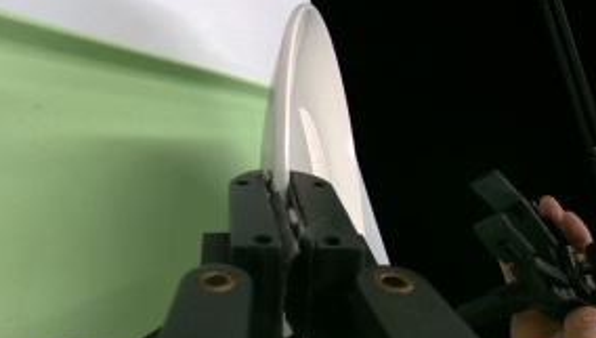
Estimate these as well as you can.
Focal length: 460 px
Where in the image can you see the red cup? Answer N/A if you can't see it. N/A
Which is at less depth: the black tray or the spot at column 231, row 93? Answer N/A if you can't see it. N/A
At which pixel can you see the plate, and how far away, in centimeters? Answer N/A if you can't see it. column 315, row 124, 24.2 centimetres
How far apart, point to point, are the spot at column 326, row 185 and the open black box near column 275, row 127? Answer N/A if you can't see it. N/A
